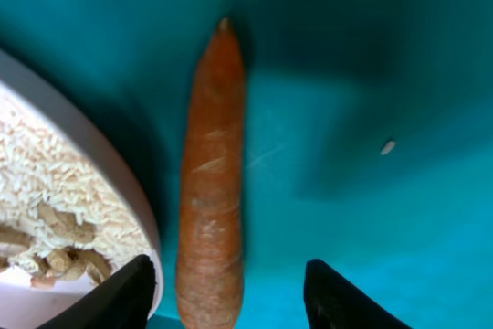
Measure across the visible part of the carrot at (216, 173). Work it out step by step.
Physical span ≈ 1.7 cm
Edges: (182, 173), (240, 173)
Span in pixels = 240 - 182 = 58 px
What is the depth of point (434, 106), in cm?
7.8
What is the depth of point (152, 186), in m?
0.112
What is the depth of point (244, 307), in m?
0.158
